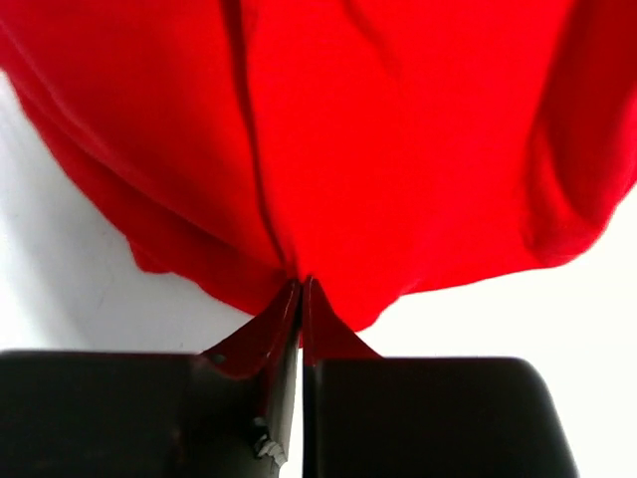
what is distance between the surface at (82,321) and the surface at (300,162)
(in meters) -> I'd say 0.105 meters.
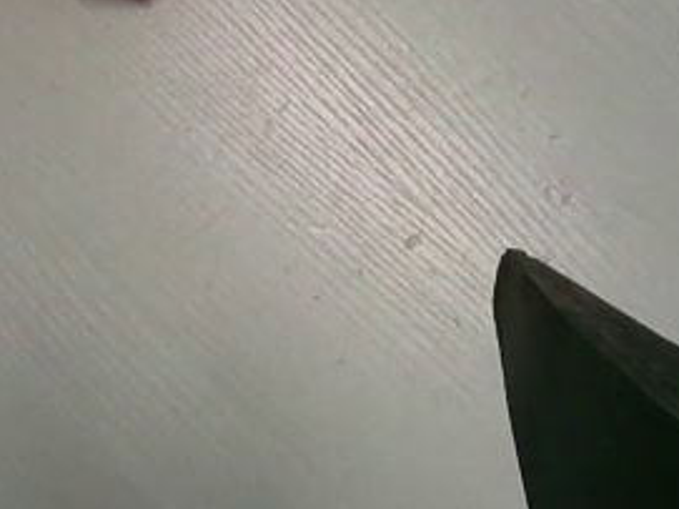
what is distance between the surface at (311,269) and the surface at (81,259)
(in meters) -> I'd say 0.082 meters.
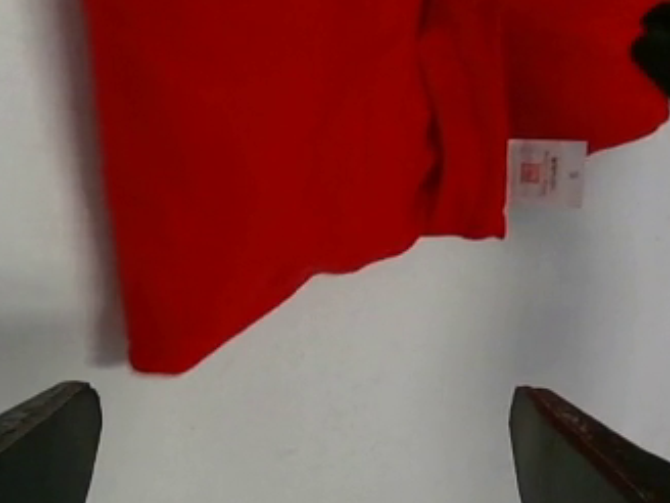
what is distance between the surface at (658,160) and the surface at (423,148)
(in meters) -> I'd say 0.314 meters.
